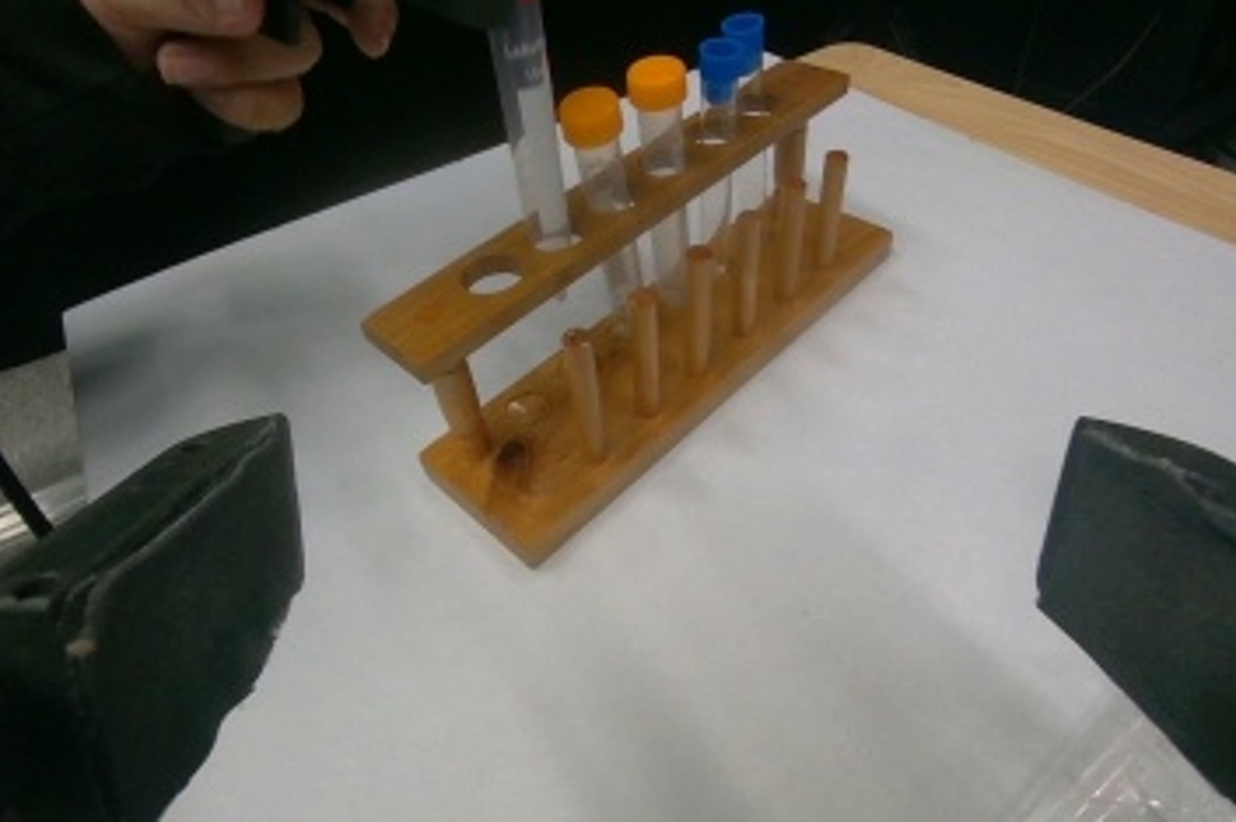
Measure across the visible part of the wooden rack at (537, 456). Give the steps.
Physical span ~ 20.8 cm
Opposite edges: (424, 460), (843, 180)
Span in pixels = sqrt((843 - 424)**2 + (460 - 180)**2) = 504 px
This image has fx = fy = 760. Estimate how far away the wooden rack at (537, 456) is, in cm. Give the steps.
Distance = focal length * physical span / span in pixels = 760 * 20.8 / 504 = 31.4 cm
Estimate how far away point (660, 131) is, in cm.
28.0
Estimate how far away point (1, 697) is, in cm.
5.4
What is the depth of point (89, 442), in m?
0.353
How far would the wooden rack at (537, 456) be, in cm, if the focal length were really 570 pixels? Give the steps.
Distance = focal length * physical span / span in pixels = 570 * 20.8 / 504 = 23.5 cm
